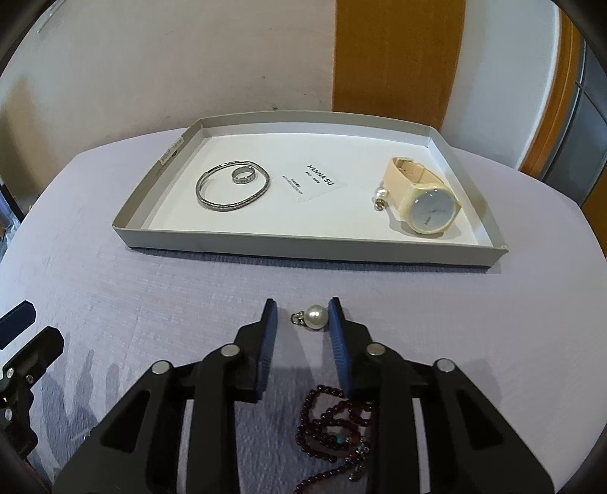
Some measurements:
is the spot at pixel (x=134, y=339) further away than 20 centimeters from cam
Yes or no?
no
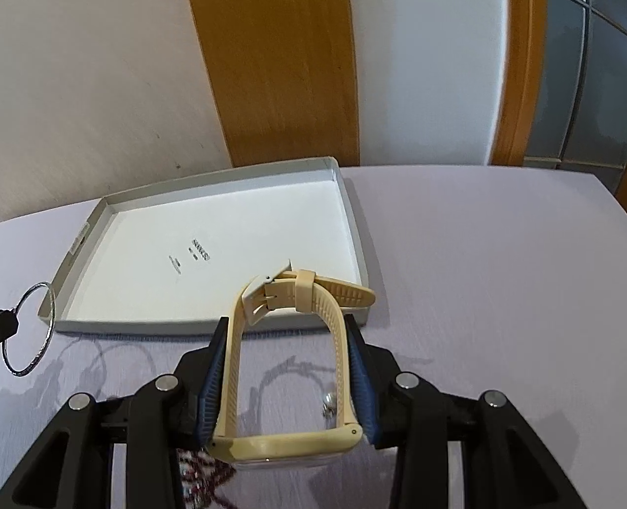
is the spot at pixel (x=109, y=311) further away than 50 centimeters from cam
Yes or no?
no
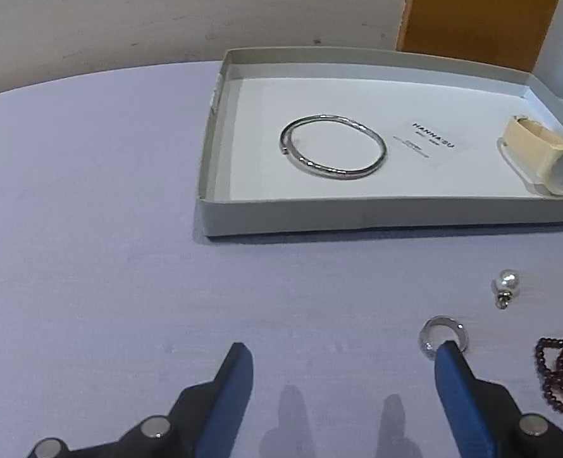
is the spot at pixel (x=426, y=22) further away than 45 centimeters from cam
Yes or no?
no
